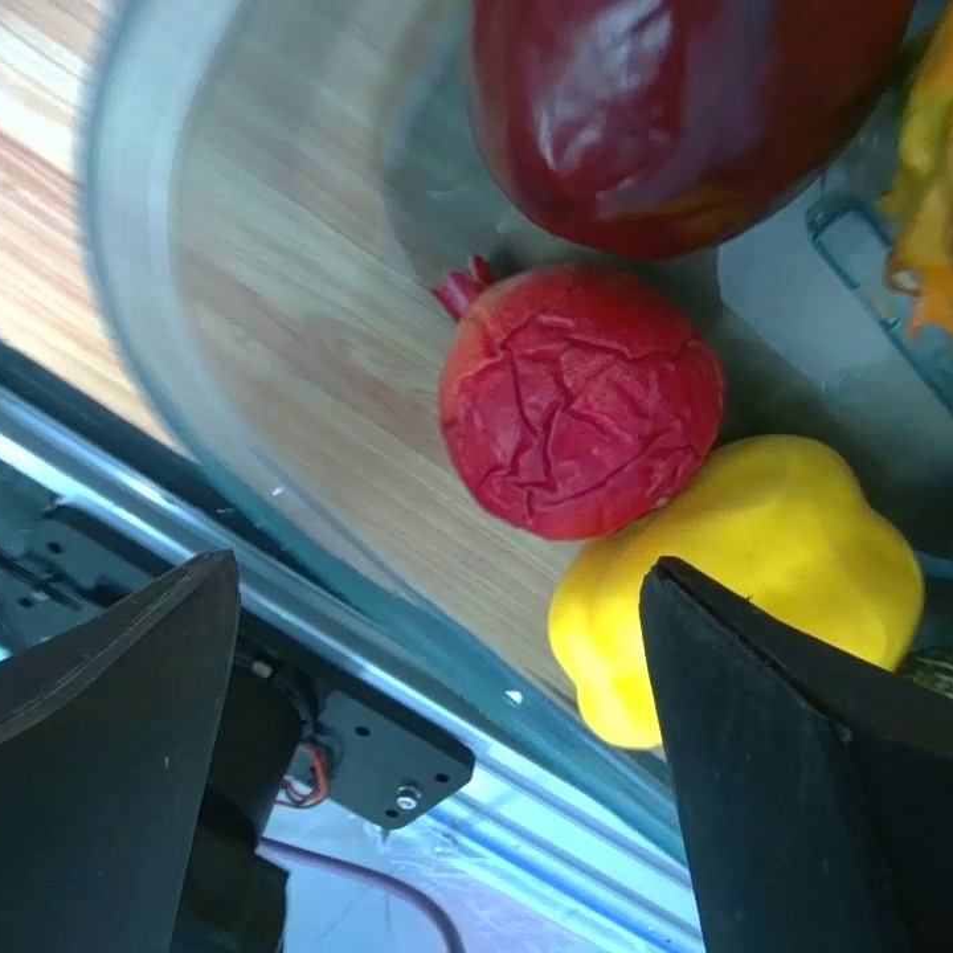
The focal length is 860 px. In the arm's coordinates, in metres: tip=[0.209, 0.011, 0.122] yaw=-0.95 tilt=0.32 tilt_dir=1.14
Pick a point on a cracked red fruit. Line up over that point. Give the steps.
Cracked red fruit: pixel (580, 399)
Going straight down, the gripper lands at: (472, 421)
Offset right in the image ≈ 0.022 m
Offset up in the image ≈ 0.009 m
Image right, in the arm's axes = (cos(yaw), sin(yaw)) = (cos(-0.95), sin(-0.95)) = (0.582, -0.813)
Image up, in the arm's axes = (-sin(yaw), cos(yaw)) = (0.813, 0.582)
Move = offset right * image right + offset up * image up = 0.022 * (0.582, -0.813) + 0.009 * (0.813, 0.582) = (0.020, -0.013) m
Target = tip + move = (0.209, 0.011) + (0.020, -0.013) = (0.229, -0.002) m
Length of the move = sqrt(0.020^2 + (-0.013)^2) = 0.024 m
Lined up already (within 0.02 m)? 0.024 >= 0.02, so no
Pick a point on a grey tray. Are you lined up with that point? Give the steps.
Grey tray: pixel (138, 260)
Going straight down, the gripper lands at: (472, 421)
Offset right in the image ≈ -0.063 m
Offset up in the image ≈ 0.040 m
Image right, in the arm's axes = (cos(yaw), sin(yaw)) = (cos(-0.95), sin(-0.95)) = (0.582, -0.813)
Image up, in the arm's axes = (-sin(yaw), cos(yaw)) = (0.813, 0.582)
Move = offset right * image right + offset up * image up = -0.063 * (0.582, -0.813) + 0.040 * (0.813, 0.582) = (-0.004, 0.074) m
Target = tip + move = (0.209, 0.011) + (-0.004, 0.074) = (0.205, 0.085) m
Length of the move = sqrt((-0.004)^2 + 0.074^2) = 0.074 m
Lined up (within 0.02 m)? 0.074 >= 0.02, so no
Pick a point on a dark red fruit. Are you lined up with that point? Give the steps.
Dark red fruit: pixel (674, 101)
Going straight down, the gripper lands at: (472, 421)
Offset right in the image ≈ 0.033 m
Offset up in the image ≈ 0.070 m
Image right, in the arm's axes = (cos(yaw), sin(yaw)) = (cos(-0.95), sin(-0.95)) = (0.582, -0.813)
Image up, in the arm's axes = (-sin(yaw), cos(yaw)) = (0.813, 0.582)
Move = offset right * image right + offset up * image up = 0.033 * (0.582, -0.813) + 0.070 * (0.813, 0.582) = (0.076, 0.014) m
Target = tip + move = (0.209, 0.011) + (0.076, 0.014) = (0.285, 0.025) m
Length of the move = sqrt(0.076^2 + 0.014^2) = 0.077 m
Lined up (within 0.02 m)? 0.077 >= 0.02, so no
